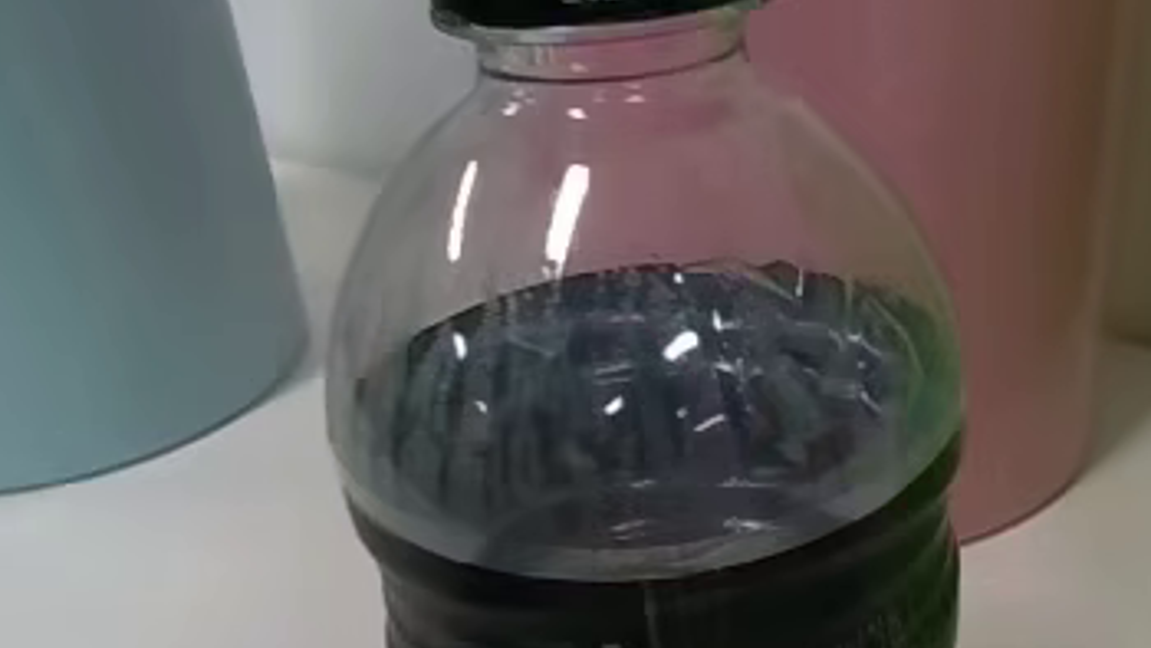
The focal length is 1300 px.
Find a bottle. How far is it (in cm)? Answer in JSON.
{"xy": [649, 452], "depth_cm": 11.6}
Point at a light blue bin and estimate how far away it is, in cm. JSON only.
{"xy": [123, 238], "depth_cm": 35.0}
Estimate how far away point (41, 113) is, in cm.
32.3
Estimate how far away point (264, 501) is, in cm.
35.5
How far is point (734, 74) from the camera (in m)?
0.123
